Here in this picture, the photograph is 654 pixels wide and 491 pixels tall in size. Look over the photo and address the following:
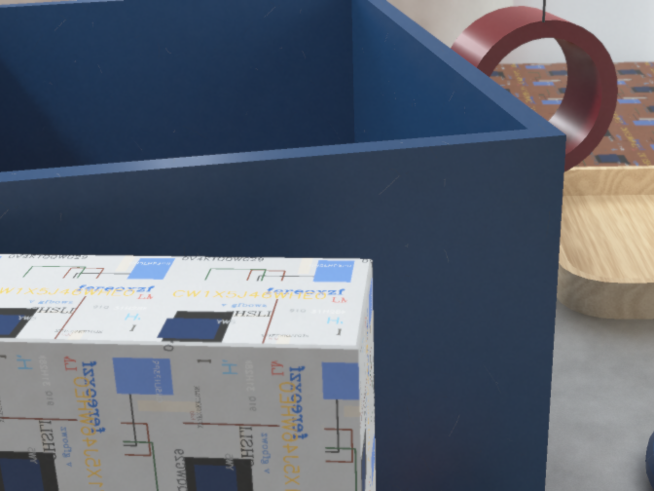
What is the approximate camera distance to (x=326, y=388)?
30.3 cm

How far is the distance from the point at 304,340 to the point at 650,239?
642mm

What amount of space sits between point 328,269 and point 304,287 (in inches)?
0.62

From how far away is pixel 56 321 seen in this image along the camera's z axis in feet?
1.04

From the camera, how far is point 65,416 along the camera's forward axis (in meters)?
0.32

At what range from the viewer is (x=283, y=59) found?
2.571ft

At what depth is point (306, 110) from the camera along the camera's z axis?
802 mm

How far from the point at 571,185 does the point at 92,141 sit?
17.60 inches

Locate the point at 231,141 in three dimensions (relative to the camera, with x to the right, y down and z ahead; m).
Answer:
(-0.073, -0.079, 0.801)

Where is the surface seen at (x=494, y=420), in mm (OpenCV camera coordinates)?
(75, 78, 467)

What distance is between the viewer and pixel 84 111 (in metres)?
0.77

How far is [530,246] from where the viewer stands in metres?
0.44

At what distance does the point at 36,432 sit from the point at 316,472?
0.283ft

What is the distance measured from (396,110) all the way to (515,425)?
0.847 ft

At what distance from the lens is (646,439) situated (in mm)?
612

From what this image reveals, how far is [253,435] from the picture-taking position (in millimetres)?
312

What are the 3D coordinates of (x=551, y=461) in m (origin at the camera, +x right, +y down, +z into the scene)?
(0.128, 0.123, 0.595)
